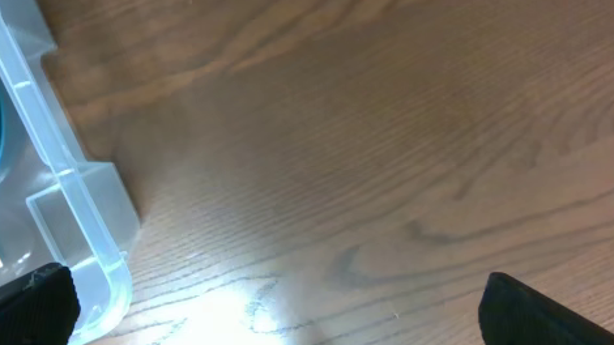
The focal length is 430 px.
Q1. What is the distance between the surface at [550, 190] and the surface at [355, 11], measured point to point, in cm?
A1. ~23.9 cm

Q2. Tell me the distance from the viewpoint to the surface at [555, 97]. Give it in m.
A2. ~0.393 m

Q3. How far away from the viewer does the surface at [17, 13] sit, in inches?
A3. ~9.6 in

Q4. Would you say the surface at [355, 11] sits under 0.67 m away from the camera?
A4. Yes

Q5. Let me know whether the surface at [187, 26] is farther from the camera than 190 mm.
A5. Yes

